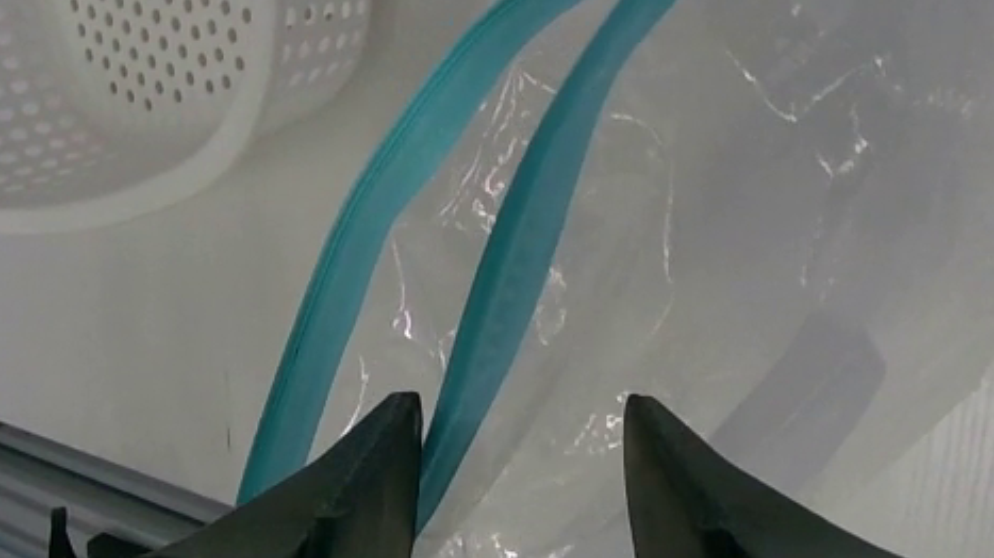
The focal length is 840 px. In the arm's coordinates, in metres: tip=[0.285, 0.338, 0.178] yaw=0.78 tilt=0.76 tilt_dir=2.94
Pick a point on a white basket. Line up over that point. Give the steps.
White basket: at (84, 15)
Where the gripper would land: (746, 255)
Gap right in the picture ≈ -0.319 m
Gap up in the picture ≈ 0.093 m
Picture right, in the arm's axes = (cos(yaw), sin(yaw)) = (cos(0.78), sin(0.78)) = (0.711, 0.703)
Picture up, in the arm's axes = (-sin(yaw), cos(yaw)) = (-0.703, 0.711)
Move = gap right * picture right + gap up * picture up = -0.319 * (0.711, 0.703) + 0.093 * (-0.703, 0.711) = (-0.292, -0.158) m
Goal = tip + move = (0.285, 0.338) + (-0.292, -0.158) = (-0.007, 0.180) m
Length of the move = sqrt((-0.292)^2 + (-0.158)^2) = 0.332 m
Already lined up (within 0.02 m)? 0.332 >= 0.02, so no
